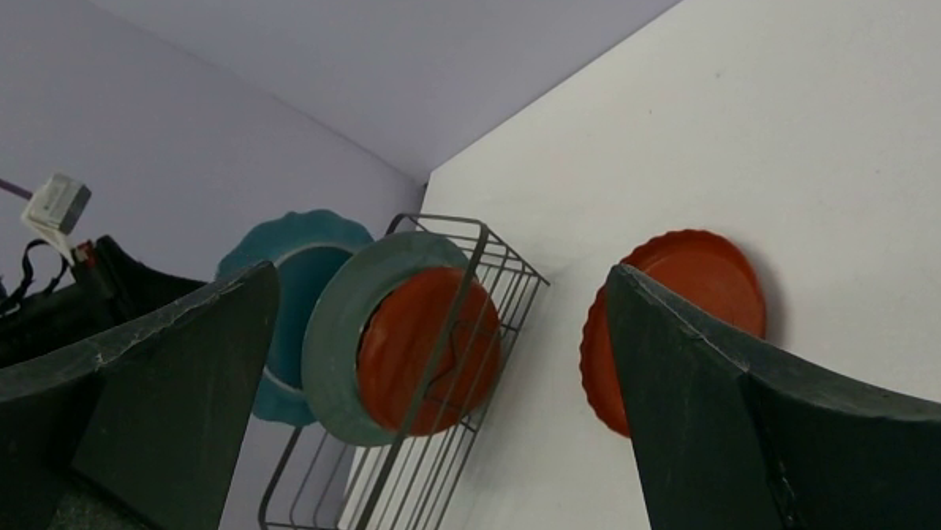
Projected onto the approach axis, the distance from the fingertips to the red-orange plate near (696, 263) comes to 21 cm.
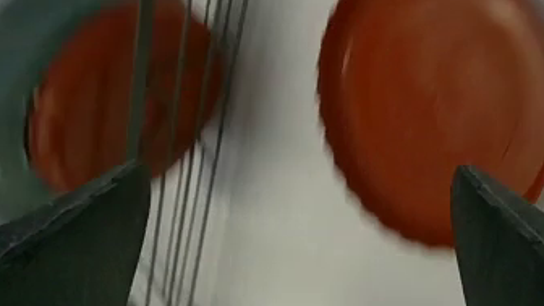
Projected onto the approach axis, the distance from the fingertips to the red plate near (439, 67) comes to 17 cm.
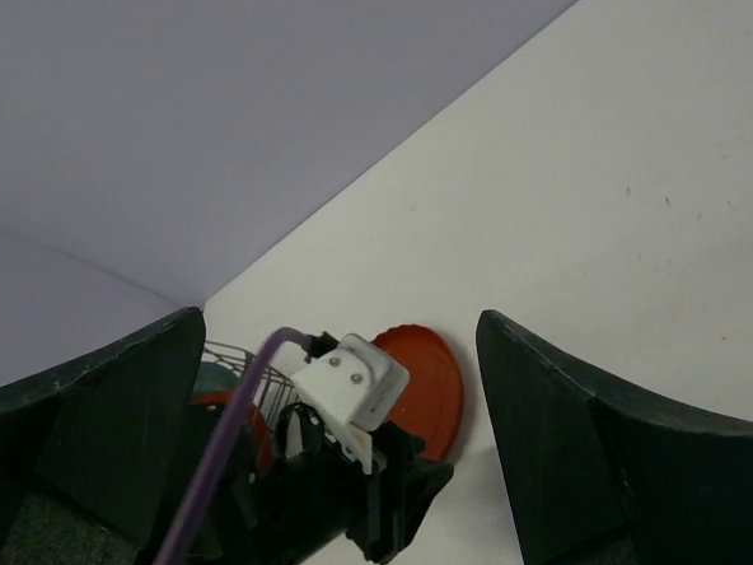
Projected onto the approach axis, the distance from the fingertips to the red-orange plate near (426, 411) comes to 12 cm.
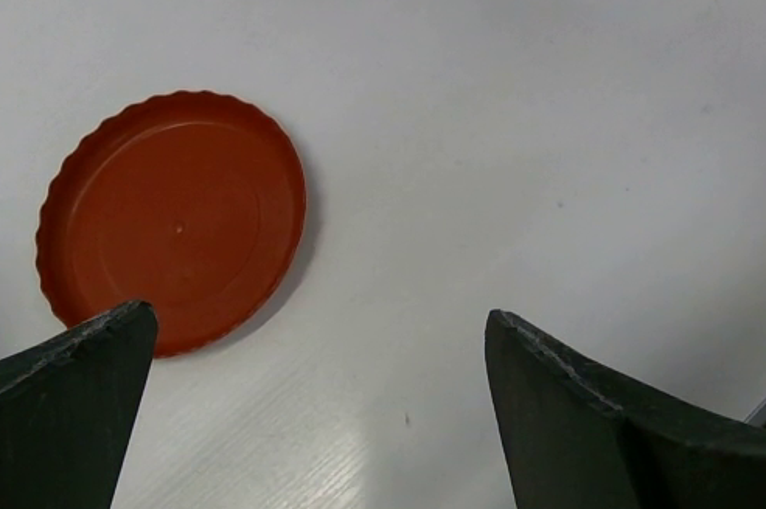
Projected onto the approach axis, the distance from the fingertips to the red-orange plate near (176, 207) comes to 18 cm.
